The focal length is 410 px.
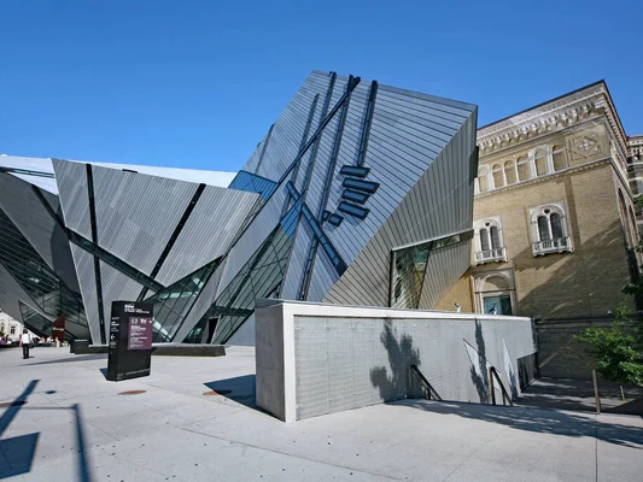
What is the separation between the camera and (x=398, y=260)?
64.4 ft

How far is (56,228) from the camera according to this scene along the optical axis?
3087cm

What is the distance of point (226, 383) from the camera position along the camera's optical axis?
11.0 m

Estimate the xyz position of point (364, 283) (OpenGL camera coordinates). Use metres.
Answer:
(1.93, -1.91, -18.24)

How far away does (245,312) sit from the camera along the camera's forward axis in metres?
23.8

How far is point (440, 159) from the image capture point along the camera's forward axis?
1719 cm

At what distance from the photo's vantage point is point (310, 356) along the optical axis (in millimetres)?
7662

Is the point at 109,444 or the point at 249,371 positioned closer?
the point at 109,444

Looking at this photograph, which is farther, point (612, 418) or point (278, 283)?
point (278, 283)

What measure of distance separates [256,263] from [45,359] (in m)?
12.2

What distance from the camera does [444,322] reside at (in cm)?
1341

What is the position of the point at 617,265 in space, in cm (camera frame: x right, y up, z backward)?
(1999, -167, -2795)

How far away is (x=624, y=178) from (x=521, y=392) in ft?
69.1

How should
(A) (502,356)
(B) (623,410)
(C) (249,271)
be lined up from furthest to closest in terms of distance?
1. (C) (249,271)
2. (A) (502,356)
3. (B) (623,410)

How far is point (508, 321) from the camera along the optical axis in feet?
75.7

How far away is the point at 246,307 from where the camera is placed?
2384 centimetres

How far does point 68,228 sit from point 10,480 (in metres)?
28.3

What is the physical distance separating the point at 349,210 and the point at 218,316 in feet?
42.1

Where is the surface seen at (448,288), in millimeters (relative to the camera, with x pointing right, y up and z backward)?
(10157, -3824, -32924)

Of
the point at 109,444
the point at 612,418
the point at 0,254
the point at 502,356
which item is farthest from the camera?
the point at 0,254

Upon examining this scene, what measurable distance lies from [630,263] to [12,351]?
46.8 meters

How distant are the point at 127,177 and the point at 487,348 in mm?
25262

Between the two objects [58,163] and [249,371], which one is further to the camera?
[58,163]
